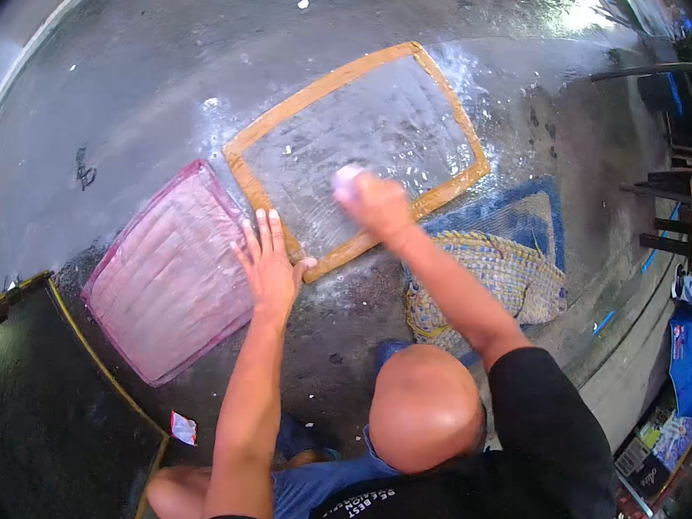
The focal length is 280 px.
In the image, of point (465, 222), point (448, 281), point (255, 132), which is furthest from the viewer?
point (465, 222)

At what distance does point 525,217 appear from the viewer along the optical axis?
0.563 m

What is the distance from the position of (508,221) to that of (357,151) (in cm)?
38.4

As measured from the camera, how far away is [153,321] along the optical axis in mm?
506

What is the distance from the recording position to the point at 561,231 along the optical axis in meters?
0.597

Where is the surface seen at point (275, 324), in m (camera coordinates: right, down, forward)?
(-0.104, 0.097, 0.391)

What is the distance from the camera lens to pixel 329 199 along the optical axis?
49.6cm

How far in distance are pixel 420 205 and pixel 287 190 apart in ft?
0.837

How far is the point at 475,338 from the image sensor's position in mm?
350

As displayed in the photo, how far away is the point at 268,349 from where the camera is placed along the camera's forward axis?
359mm

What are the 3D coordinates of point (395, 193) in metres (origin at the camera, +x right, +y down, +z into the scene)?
(0.082, -0.110, 0.442)

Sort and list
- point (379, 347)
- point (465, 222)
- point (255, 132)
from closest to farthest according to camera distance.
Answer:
point (255, 132)
point (465, 222)
point (379, 347)

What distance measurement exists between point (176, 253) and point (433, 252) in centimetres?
48.9

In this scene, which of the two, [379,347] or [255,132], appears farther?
[379,347]

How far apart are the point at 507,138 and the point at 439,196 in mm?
244

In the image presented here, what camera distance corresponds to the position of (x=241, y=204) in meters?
0.484

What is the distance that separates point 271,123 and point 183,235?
0.902 ft

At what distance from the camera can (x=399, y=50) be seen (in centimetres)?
43.3

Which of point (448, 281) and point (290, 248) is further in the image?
point (290, 248)

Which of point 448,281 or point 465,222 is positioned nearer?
point 448,281

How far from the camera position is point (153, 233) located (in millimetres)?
461

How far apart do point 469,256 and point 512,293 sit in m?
0.161

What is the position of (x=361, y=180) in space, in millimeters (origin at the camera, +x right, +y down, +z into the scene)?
(26, -131, 442)
